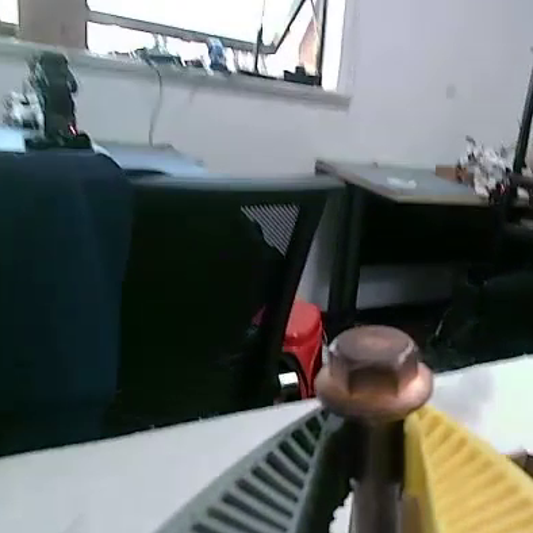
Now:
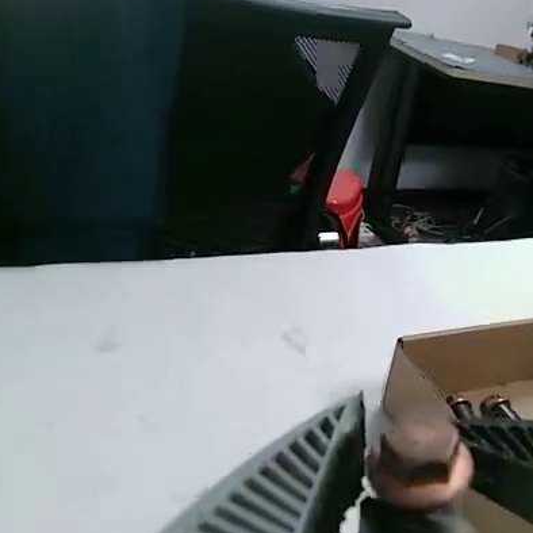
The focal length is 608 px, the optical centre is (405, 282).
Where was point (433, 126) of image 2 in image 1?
[385, 246]
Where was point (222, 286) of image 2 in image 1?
[182, 458]
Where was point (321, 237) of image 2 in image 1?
[281, 378]
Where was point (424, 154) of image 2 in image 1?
[379, 273]
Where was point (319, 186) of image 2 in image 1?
[276, 327]
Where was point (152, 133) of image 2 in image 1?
[110, 316]
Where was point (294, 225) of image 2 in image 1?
[253, 371]
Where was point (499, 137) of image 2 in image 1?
[449, 250]
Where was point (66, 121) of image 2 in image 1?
[28, 316]
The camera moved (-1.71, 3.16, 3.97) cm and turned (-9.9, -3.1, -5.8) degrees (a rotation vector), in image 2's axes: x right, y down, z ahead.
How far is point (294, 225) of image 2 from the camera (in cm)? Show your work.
Match in image 1: (253, 371)
Lens distortion: small
With the camera's turn undone = (253, 371) rotated by (9.9, 3.1, 5.8) degrees = (286, 251)
Shift in y = 251 − 225 = 26 px
Pixels from centre = 251 − 282 = -31 px
Depth = (focal length × move down − pixels from centre × move ahead) / shift = (608 × 3.16 − (-31) × 3.97) / 26 = (1921.28 − (-123.07)) / 26 = 2044.35 / 26 = 78.6 cm
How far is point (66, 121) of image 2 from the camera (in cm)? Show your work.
Match in image 1: (28, 316)
Lens distortion: small
With the camera's turn undone = (28, 316) rotated by (9.9, 3.1, 5.8) degrees = (72, 175)
Shift in y = 175 − 121 = 54 px
Pixels from centre = 175 − 282 = -107 px
Depth = (focal length × move down − pixels from centre × move ahead) / shift = (608 × 3.16 − (-107) × 3.97) / 54 = (1921.28 − (-424.79)) / 54 = 2346.07 / 54 = 43.4 cm
